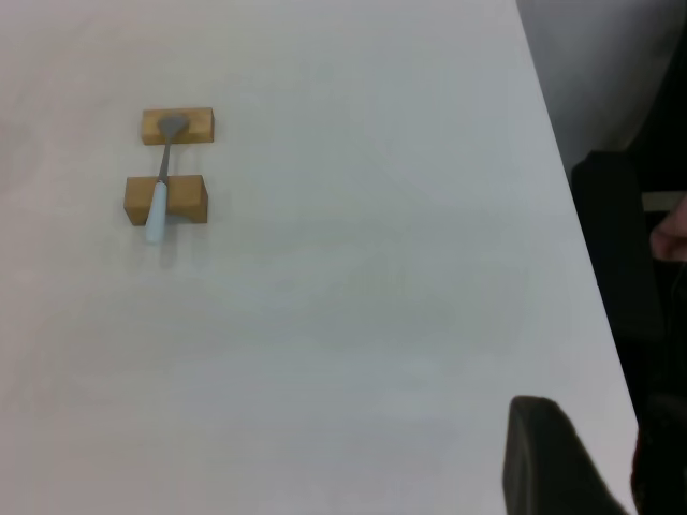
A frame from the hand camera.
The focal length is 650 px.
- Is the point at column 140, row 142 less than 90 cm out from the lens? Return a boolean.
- true
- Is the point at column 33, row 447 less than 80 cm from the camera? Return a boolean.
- true
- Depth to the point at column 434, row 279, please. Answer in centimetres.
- From the look of it, the point at column 434, row 279 is 53.2 cm from the camera.
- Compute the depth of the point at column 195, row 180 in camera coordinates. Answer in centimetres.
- The distance from the camera to the point at column 195, row 180 comes out to 53.4 cm.
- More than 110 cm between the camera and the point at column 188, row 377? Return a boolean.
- false
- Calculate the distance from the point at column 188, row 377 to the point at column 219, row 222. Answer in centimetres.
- From the point at column 188, row 377 to the point at column 219, row 222 it is 13.6 cm.
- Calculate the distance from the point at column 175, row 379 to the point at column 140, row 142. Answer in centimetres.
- Taking depth into account, the point at column 175, row 379 and the point at column 140, row 142 are 22.7 cm apart.
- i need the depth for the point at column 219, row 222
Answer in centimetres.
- The image puts the point at column 219, row 222 at a depth of 54.8 cm.
